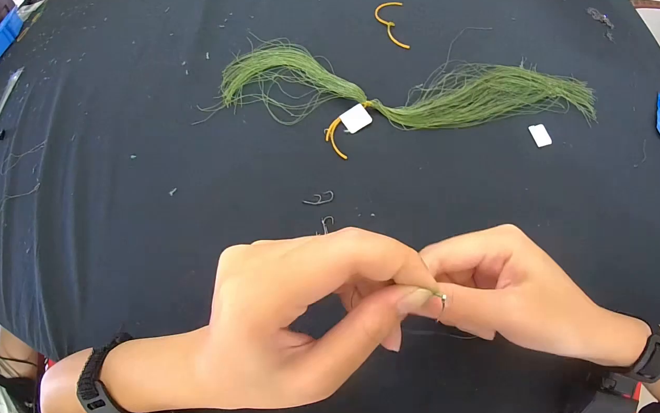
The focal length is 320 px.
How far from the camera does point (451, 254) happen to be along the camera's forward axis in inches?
5.88

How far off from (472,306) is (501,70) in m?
0.24

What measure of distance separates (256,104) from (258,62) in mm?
50

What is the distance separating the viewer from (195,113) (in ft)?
0.84

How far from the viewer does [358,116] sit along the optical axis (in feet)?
0.79

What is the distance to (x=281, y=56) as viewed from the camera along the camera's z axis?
270 millimetres

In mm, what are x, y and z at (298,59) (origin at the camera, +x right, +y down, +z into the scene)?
(-32, -131, 267)

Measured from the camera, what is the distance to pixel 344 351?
10.5 centimetres

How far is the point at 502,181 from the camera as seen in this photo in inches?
8.78

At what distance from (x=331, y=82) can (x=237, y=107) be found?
8.2 cm

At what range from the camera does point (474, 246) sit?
0.485 ft

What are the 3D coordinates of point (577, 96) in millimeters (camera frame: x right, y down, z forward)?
(247, -117, 241)

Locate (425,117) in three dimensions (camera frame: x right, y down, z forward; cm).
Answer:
(7.4, -7.1, 24.1)

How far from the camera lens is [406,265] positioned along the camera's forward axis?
0.10m

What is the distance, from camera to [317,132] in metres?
0.24
